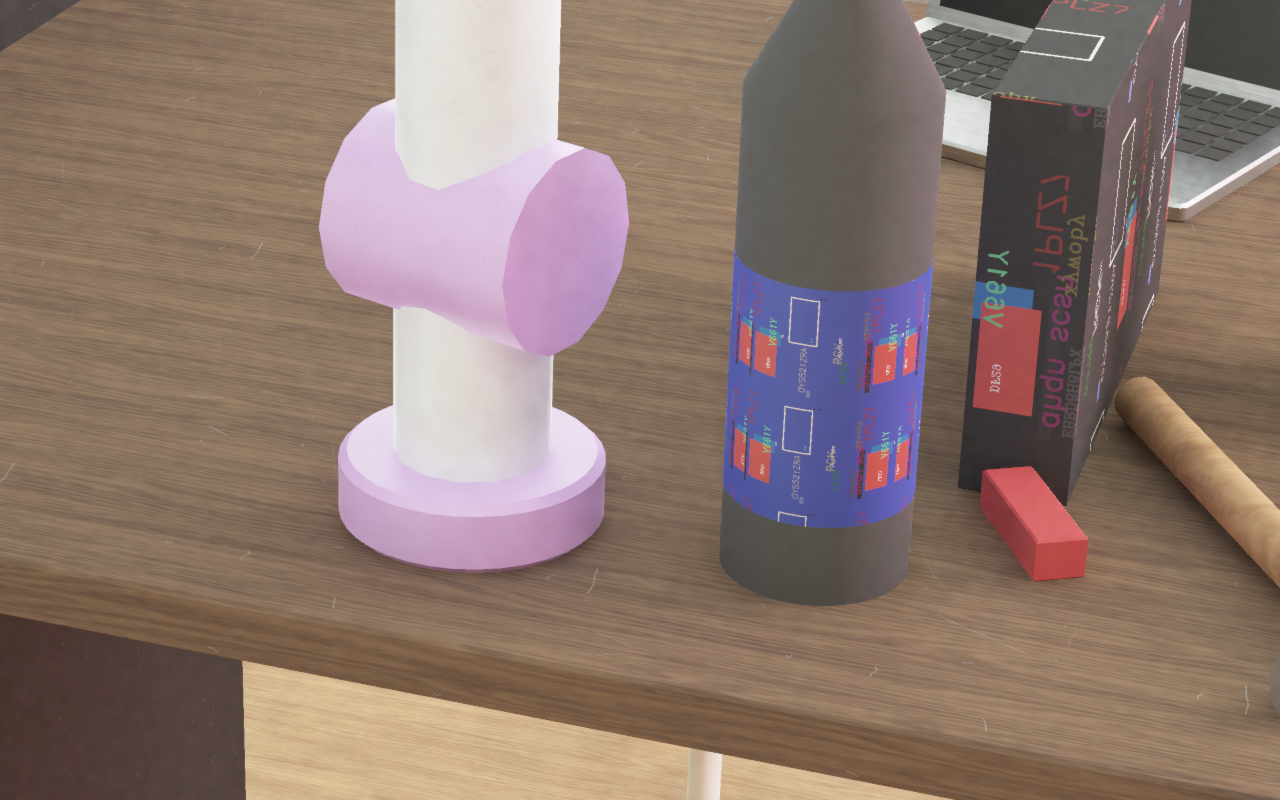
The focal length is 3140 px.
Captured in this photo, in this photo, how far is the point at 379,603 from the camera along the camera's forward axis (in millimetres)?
1408

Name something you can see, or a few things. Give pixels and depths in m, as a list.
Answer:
- block (1033,524): 1.452 m

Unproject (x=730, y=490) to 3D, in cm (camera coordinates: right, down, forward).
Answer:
(4.1, 4.1, 142.6)

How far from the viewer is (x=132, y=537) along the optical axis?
1.457 m

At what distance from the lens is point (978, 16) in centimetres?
212.3

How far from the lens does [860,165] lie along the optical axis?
132.8cm

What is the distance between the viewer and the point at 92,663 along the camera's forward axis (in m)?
2.347

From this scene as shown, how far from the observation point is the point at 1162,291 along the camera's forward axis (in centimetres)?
175.8

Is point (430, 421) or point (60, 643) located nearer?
point (430, 421)

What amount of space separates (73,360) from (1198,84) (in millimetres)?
794

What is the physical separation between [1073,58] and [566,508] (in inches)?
12.73

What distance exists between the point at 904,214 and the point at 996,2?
800 millimetres

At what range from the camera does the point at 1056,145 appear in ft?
4.733

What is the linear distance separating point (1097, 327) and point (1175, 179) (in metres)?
0.389

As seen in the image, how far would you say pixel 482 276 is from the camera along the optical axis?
53.90 inches

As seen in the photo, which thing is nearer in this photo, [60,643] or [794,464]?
[794,464]

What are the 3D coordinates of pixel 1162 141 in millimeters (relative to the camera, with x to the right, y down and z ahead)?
(276, -136, 1657)
